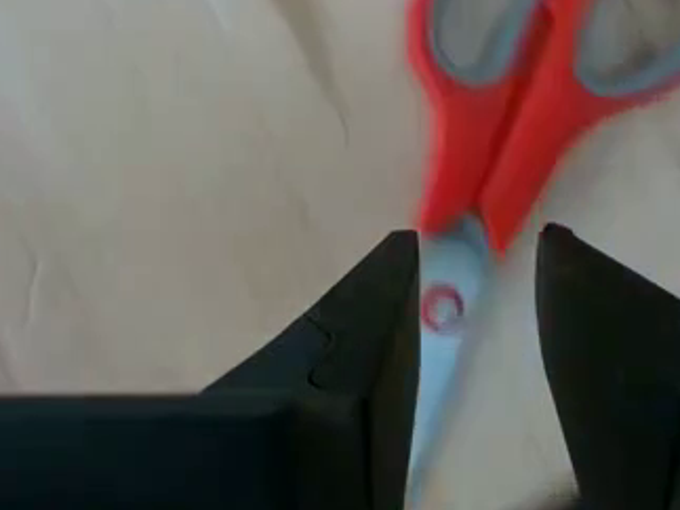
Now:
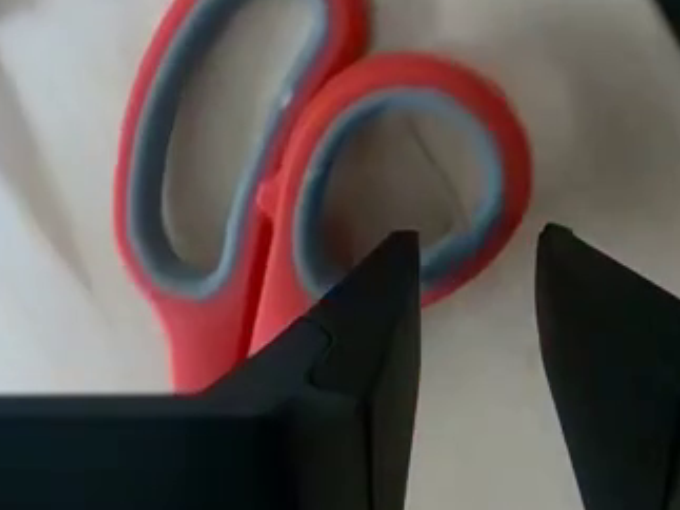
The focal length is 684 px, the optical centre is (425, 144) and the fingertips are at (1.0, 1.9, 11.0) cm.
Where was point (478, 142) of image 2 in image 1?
out of view
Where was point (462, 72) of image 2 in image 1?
out of view
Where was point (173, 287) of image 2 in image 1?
[455, 72]
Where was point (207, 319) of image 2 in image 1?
[477, 105]
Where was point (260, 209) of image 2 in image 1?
[529, 24]
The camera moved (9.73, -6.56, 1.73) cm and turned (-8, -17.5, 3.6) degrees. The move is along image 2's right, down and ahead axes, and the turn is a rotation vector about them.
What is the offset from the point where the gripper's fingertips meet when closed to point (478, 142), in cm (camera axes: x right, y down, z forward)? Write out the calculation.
In image 1: out of view, so can't triangulate
Estimated depth ≈ 10.9 cm
Right of the camera = (x − centre x) × depth ÷ focal length = (478 − 425) × 10.9 ÷ 684 = 0.8 cm
Down from the camera = (y − centre y) × depth ÷ focal length = (142 − 144) × 10.9 ÷ 684 = 0.0 cm
From the fingertips = (right, down, depth) − fingertips = (0.8, 0.0, 10.9) − (1.0, 1.9, 11.0) = (-0.2, -1.9, -0.1) cm
Is that point where the fingertips would close? no
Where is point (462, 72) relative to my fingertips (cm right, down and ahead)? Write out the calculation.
In image 1: out of view, so can't triangulate
Estimated depth ≈ 10.9 cm
Right of the camera = (x − centre x) × depth ÷ focal length = (462 − 425) × 10.9 ÷ 684 = 0.6 cm
Down from the camera = (y − centre y) × depth ÷ focal length = (72 − 144) × 10.9 ÷ 684 = -1.1 cm
From the fingertips = (right, down, depth) − fingertips = (0.6, -1.1, 10.9) − (1.0, 1.9, 11.0) = (-0.4, -3.0, -0.1) cm
Is that point where the fingertips would close? no
